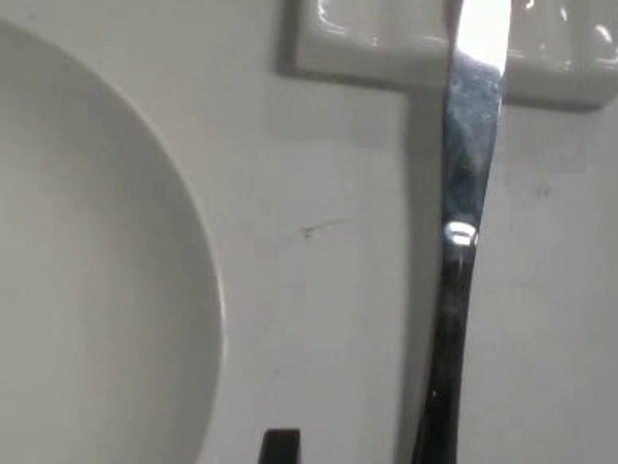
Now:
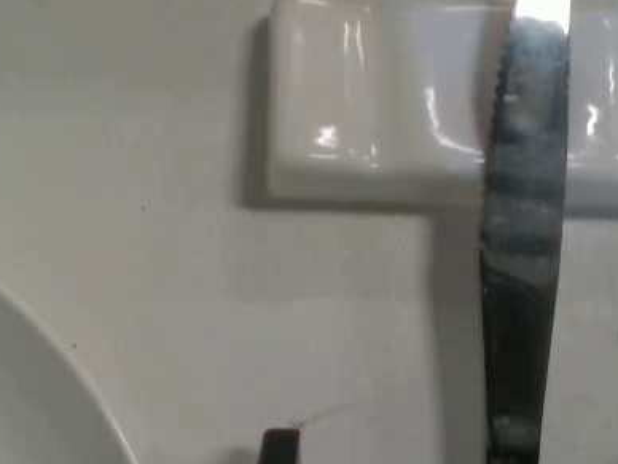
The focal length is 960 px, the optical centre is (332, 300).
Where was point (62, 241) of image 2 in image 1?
[148, 87]
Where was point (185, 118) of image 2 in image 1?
[239, 11]
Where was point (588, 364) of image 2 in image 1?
[514, 207]
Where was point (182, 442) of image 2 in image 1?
[225, 233]
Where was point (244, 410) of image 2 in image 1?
[270, 215]
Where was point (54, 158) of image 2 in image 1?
[145, 30]
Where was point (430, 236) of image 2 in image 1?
[408, 109]
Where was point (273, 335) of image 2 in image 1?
[293, 166]
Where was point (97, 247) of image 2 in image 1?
[172, 94]
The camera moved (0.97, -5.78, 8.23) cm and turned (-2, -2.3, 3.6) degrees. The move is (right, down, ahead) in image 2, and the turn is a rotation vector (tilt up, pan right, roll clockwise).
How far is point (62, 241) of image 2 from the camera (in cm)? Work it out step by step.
Match in image 1: (148, 87)
Lens distortion: small
With the camera's turn undone = (148, 87) rotated by (2, 2.3, -3.6) degrees = (172, 64)
Parallax in y = 64 - 241 = -177 px
Pixels from centre = 64 - 300 = -236 px
Depth = (focal length * move down - pixels from centre * move ahead) / parallax = (960 * (-5.78) - (-236) * 8.23) / (-177) = (-5548.8 - (-1942.28)) / (-177) = -3606.52 / (-177) = 20.4 cm
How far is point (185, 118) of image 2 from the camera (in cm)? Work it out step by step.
Match in image 1: (239, 11)
Lens distortion: small
With the camera's turn undone = (239, 11) rotated by (2, 2.3, -3.6) degrees = (258, -20)
Parallax in y = -20 - 118 = -138 px
Pixels from centre = -20 - 300 = -320 px
Depth = (focal length * move down - pixels from centre * move ahead) / parallax = (960 * (-5.78) - (-320) * 8.23) / (-138) = (-5548.8 - (-2633.6)) / (-138) = -2915.2 / (-138) = 21.1 cm
